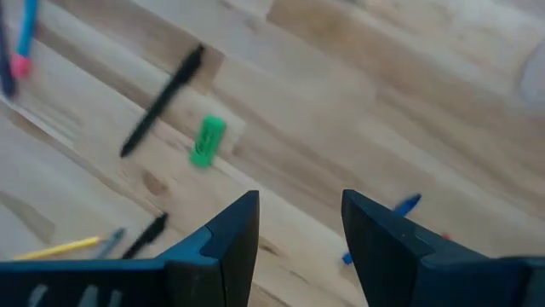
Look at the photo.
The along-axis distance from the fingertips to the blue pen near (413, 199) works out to 10.7 centimeters.
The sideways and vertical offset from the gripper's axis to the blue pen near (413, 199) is 10.4 centimeters right and 6.2 centimeters down.
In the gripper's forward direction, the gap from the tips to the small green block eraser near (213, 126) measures 15.9 centimeters.
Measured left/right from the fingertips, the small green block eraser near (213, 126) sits 7.2 centimeters left.
